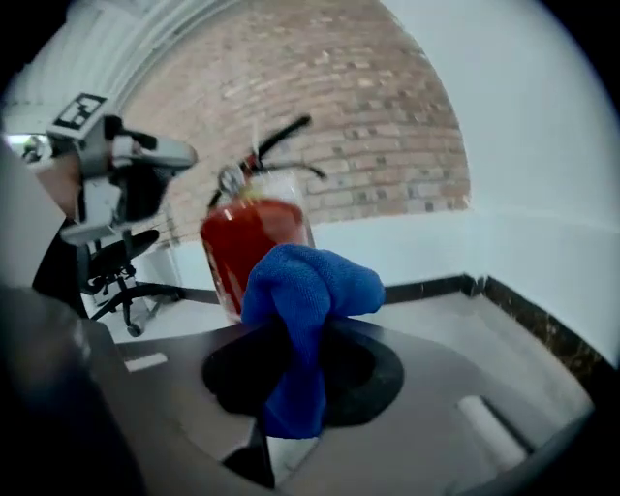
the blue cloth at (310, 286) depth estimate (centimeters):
8.9
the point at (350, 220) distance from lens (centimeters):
51.2
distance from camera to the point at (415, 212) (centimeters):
45.9
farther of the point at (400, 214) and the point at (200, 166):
point at (200, 166)
